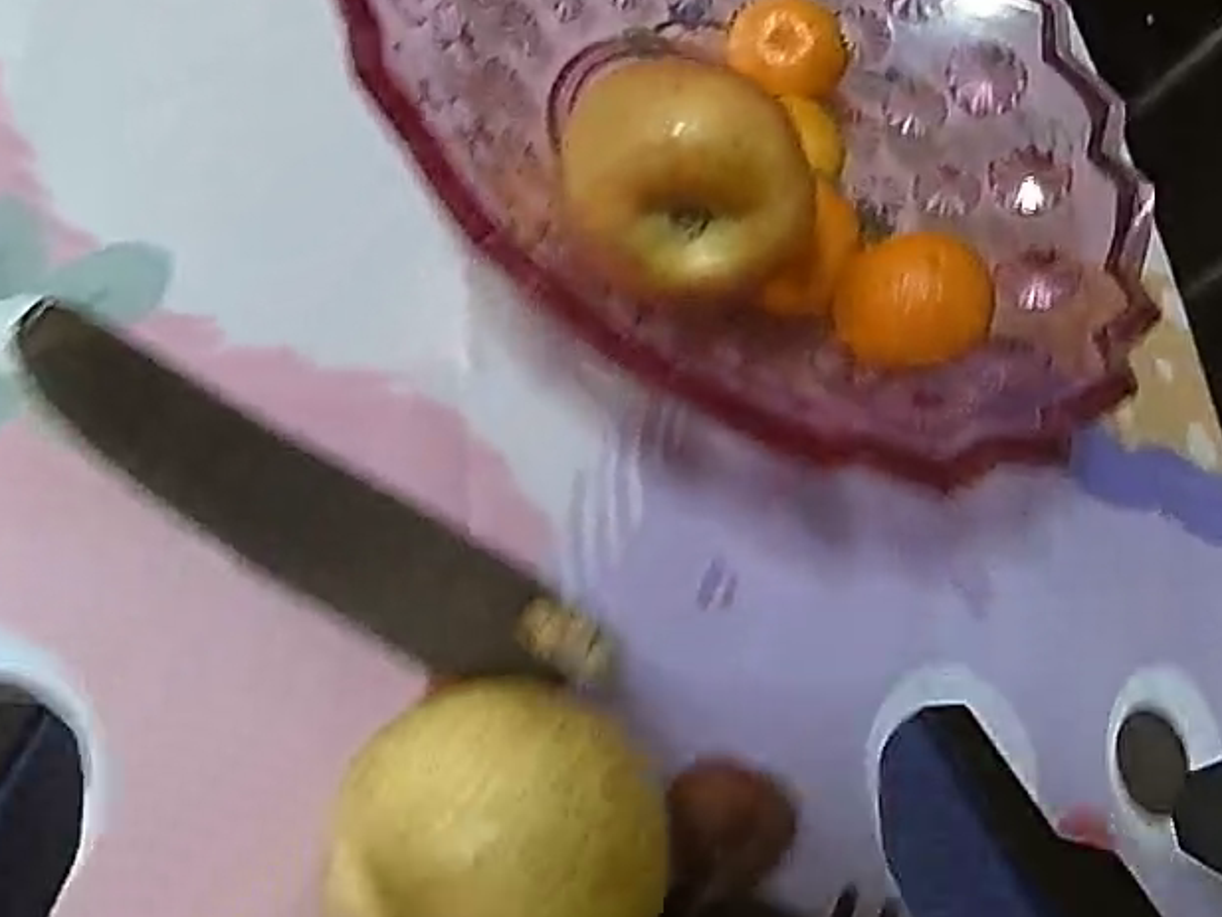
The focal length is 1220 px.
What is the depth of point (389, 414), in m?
0.311
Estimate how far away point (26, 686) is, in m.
0.252
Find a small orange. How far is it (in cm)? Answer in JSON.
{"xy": [919, 298], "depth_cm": 30.7}
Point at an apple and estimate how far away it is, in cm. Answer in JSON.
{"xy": [688, 181], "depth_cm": 28.2}
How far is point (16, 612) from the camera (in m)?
0.258
